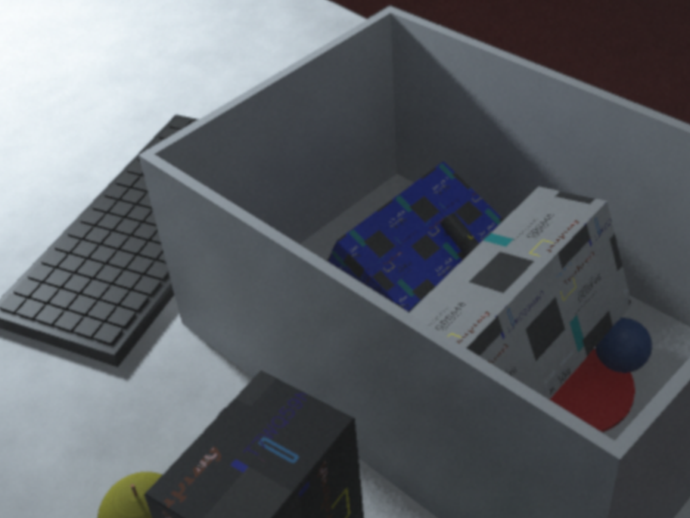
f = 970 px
### Find the distance between point x=553, y=428 and the camera. Report lengths in cm. No need to be exact. Tell me briefly.
Maybe 49 centimetres.

### Can you tell me whether the box located at x=413, y=238 or point x=612, y=33 is closer to the camera? Tell me briefly.
The nearer one is the box located at x=413, y=238.

### Along the viewing direction, how far away is the ball located at x=625, y=347 in cm? No need to be exact. Tell me briefly.
Estimated at 69 centimetres.

### Along the viewing direction, how far away is point x=211, y=486 in cm? No need to be exact. Tell me briefly.
Looks like 48 centimetres.

### How long would a straight line from point x=211, y=486 to the box located at x=413, y=238 be in cm? No need to be exact. Tell me briefly.
~31 centimetres

### Which of point x=675, y=481 or point x=286, y=120 is the shorter distance from the camera? Tell me briefly.
Point x=675, y=481 is the nearer one.

### What distance is point x=292, y=145 from the camera at in cm? No need to be exact. Tell me briefly.
It's about 78 centimetres away.

### What is the distance between the camera and point x=617, y=229 in cm? No need to be exact. Tell me briefly.
It's about 74 centimetres away.

